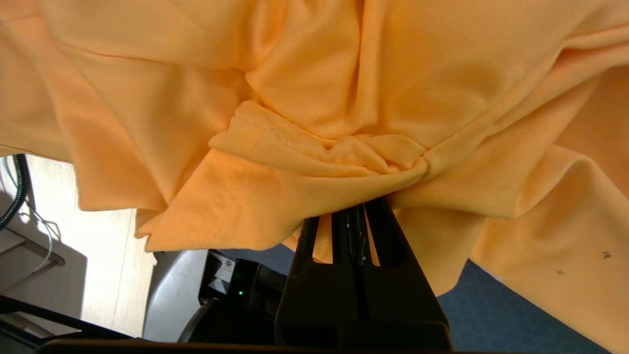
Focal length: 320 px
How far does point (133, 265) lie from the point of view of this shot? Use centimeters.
103.0
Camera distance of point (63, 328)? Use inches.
13.4
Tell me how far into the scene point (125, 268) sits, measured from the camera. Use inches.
41.3
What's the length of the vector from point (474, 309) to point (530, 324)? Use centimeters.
2.3
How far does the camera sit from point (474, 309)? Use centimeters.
14.7
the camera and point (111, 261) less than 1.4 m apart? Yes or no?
yes
